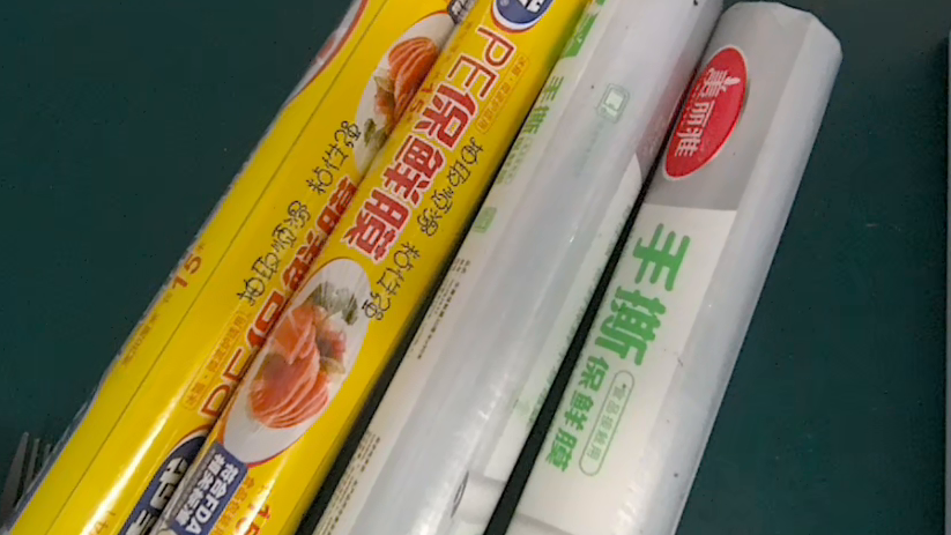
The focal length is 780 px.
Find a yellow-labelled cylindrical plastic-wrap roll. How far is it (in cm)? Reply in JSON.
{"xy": [91, 507], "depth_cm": 24.3}
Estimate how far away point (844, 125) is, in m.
0.316
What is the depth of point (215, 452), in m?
0.248
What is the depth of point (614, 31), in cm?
28.0
